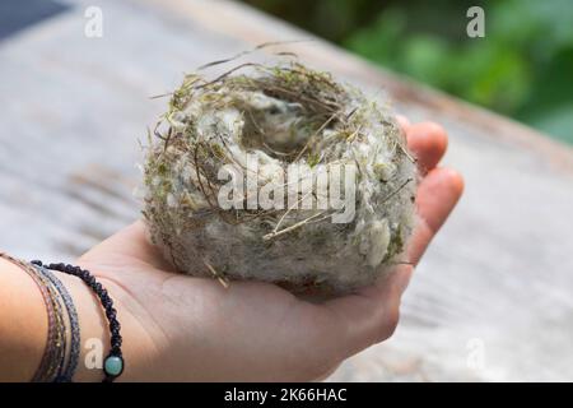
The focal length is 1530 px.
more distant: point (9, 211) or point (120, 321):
point (9, 211)
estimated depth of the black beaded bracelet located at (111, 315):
520 mm
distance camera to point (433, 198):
622 mm
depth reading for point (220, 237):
534 mm
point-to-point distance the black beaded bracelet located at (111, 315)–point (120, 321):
6 mm
